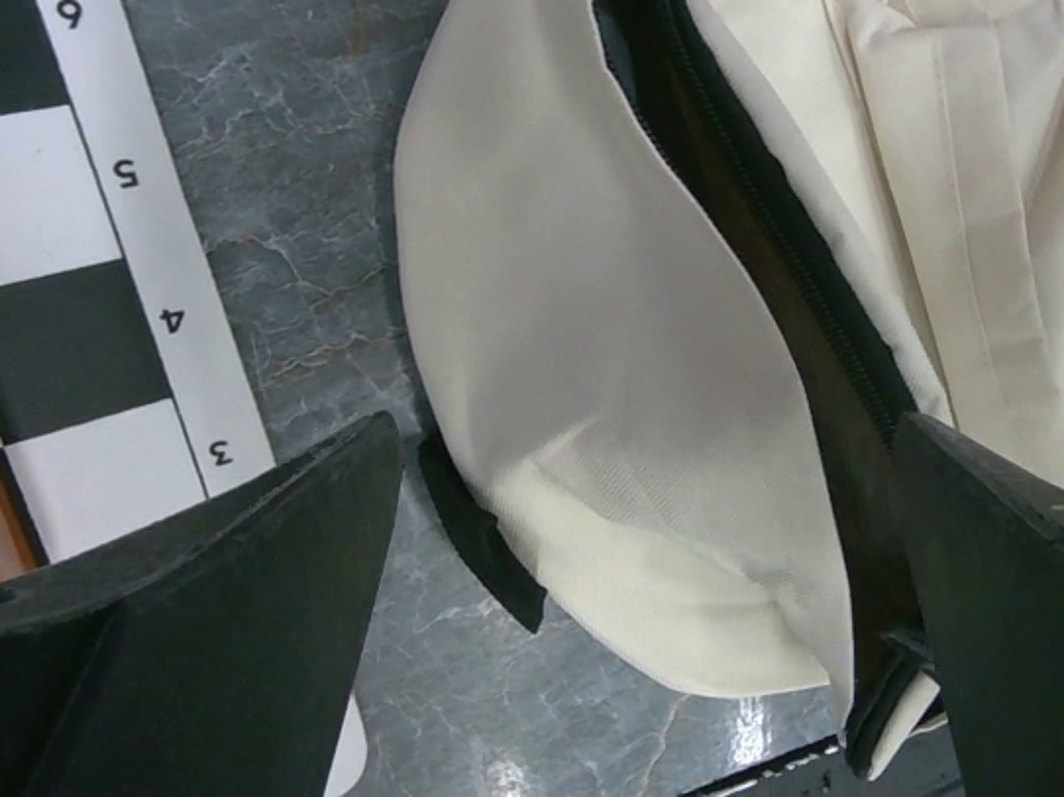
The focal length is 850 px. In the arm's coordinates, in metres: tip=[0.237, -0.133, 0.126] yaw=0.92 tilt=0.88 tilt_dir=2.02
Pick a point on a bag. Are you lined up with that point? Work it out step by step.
Bag: pixel (896, 134)
Spot straight below the gripper: (493, 364)
Gap right in the image ≈ 0.141 m
Gap up in the image ≈ 0.066 m
Image right, in the arm's axes = (cos(yaw), sin(yaw)) = (cos(0.92), sin(0.92)) = (0.606, 0.796)
Image up, in the arm's axes = (-sin(yaw), cos(yaw)) = (-0.796, 0.606)
Move = gap right × image right + gap up × image up = 0.141 × (0.606, 0.796) + 0.066 × (-0.796, 0.606) = (0.033, 0.152) m
New position = tip + move = (0.237, -0.133) + (0.033, 0.152) = (0.270, 0.019) m
Distance to move = √(0.033² + 0.152²) = 0.156 m
Lined up (within 0.02 m)? 0.156 ≥ 0.02, so no
